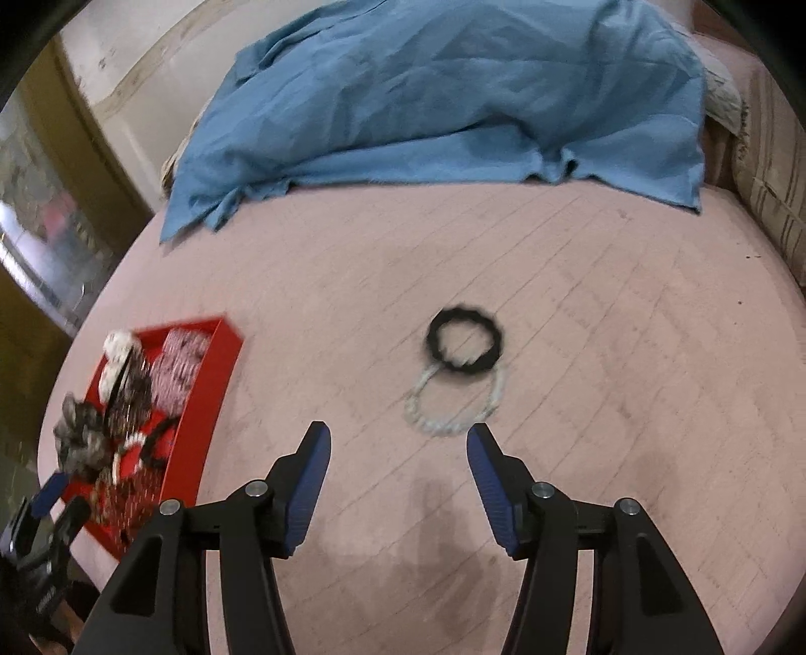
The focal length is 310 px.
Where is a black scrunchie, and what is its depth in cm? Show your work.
Position in the image: (454, 315)
Opposite edges: (427, 332), (502, 348)
Size in the image = √((502 − 427)² + (348 − 332)²) = 77 px
Real size ≈ 5.2 cm
Distance = focal length × real size ÷ size in the image = 310 × 5.2 ÷ 77 = 20.9 cm
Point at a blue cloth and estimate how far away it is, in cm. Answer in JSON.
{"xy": [362, 89], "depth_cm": 31.2}
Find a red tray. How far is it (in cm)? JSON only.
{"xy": [186, 446], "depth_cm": 18.2}
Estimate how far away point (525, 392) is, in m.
0.185
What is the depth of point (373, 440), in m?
0.190
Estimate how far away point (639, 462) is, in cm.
13.7
